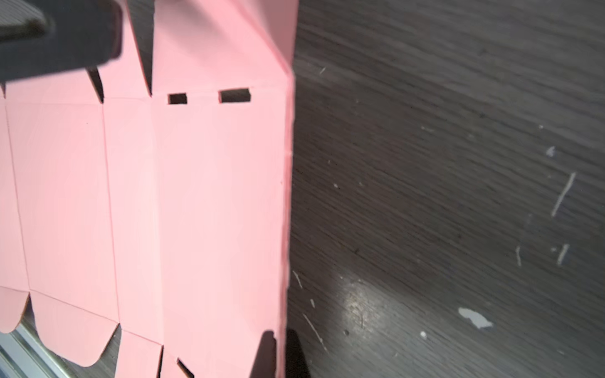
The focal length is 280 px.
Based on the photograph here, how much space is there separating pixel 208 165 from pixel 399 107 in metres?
0.087

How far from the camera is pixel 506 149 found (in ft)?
0.384

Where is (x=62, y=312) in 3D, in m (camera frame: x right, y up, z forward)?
(-0.181, -0.087, 0.197)

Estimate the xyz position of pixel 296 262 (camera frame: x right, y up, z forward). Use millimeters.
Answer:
(-4, -36, 147)

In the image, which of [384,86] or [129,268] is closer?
[384,86]

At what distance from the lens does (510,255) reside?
0.121m

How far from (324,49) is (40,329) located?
0.947ft

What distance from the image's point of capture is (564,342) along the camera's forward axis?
0.392ft

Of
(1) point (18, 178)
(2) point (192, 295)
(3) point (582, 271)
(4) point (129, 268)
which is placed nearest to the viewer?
(3) point (582, 271)

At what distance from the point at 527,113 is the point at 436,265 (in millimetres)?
66

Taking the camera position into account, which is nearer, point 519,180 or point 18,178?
point 519,180

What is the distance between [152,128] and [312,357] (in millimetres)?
124

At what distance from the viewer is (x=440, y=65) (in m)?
0.120

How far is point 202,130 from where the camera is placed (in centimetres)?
12.0

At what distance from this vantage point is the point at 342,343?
0.145 m

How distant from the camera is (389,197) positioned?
0.131 m

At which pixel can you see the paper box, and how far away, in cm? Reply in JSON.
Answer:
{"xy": [201, 191], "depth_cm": 12.6}

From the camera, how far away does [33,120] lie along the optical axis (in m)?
0.172
